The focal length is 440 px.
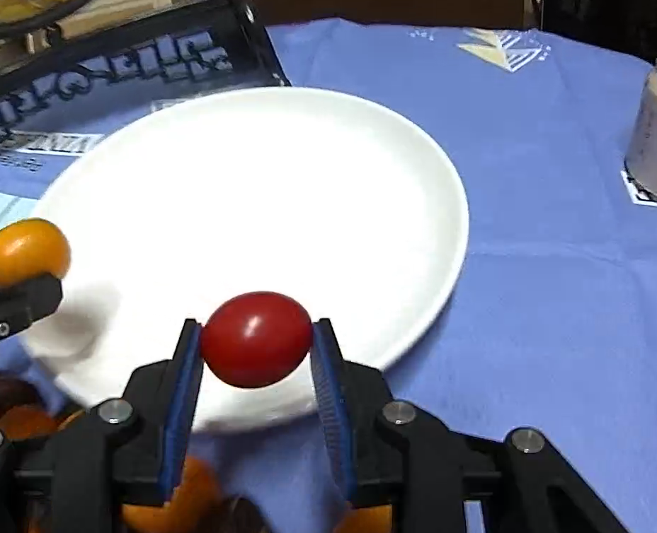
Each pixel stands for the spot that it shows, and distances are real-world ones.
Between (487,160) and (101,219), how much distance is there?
0.268m

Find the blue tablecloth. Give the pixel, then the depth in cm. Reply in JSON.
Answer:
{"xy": [610, 335], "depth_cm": 19.2}

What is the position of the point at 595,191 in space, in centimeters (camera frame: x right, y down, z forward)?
(19.0, -4.5, 26.0)

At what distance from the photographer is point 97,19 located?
97.7cm

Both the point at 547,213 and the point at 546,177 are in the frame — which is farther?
the point at 546,177

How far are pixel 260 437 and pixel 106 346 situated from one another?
9.1cm

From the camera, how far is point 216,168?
289mm

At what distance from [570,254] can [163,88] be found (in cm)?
37.2

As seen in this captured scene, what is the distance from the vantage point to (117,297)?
221 millimetres

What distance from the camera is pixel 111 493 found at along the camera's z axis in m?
0.056

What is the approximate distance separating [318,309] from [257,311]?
99mm

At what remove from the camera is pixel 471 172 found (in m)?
0.280

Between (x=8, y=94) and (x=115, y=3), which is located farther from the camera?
(x=115, y=3)

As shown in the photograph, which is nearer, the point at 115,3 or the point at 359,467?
the point at 359,467

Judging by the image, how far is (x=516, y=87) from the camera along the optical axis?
1.137 feet

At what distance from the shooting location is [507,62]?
1.230ft

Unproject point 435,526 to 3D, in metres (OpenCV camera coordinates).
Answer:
(0.017, 0.039, 0.055)

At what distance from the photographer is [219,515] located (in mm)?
129
